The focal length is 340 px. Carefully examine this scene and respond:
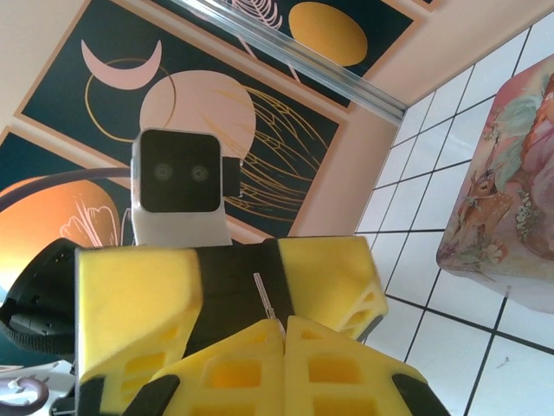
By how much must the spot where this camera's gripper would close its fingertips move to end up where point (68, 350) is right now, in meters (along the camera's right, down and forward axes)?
(-0.131, 0.051, 0.116)

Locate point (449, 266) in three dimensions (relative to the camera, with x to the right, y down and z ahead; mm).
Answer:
(129, 41, 253)

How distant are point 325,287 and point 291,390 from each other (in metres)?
0.07

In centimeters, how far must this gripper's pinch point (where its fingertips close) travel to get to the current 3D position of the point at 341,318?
3.8

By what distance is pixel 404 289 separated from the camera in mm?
447

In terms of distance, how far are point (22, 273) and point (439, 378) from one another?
35.2cm

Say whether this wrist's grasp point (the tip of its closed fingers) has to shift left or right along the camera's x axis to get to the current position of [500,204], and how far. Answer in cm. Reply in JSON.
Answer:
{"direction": "right", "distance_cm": 15.2}

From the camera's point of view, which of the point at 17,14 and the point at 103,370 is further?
the point at 17,14

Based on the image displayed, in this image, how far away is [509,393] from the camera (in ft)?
0.84

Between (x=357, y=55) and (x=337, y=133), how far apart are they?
17.1 cm

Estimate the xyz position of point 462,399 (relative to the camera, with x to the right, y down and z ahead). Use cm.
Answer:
(16.0, 16.1, 29.1)

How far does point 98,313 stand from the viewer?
0.283ft

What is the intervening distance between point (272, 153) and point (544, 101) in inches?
22.60

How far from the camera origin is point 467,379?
0.972ft

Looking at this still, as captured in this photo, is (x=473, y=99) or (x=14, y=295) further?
(x=473, y=99)

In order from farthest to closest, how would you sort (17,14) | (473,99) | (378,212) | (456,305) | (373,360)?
(17,14) > (378,212) > (473,99) > (456,305) > (373,360)

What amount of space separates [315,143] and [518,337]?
591mm

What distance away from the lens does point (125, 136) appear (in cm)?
72.2

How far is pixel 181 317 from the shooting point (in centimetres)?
8.3

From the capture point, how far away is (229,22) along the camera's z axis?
75.8 centimetres

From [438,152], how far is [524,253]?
364 millimetres

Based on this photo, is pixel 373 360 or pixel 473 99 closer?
pixel 373 360

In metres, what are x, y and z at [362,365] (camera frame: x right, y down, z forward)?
(0.017, 0.030, 0.066)

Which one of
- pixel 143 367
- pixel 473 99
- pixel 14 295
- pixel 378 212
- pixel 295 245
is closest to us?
pixel 143 367

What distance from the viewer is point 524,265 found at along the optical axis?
0.20m

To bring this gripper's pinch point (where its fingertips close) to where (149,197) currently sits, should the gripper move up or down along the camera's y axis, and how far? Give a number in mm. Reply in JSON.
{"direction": "up", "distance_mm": 41}

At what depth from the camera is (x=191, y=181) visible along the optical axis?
0.574ft
